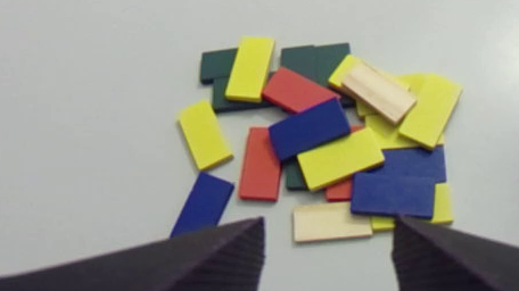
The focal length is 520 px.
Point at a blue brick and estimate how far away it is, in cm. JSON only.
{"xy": [309, 129], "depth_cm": 27.6}
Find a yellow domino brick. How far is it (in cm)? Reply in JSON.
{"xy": [207, 143], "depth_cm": 29.1}
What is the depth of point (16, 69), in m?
0.348
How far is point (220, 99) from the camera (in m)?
0.305
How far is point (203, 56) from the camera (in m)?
0.321
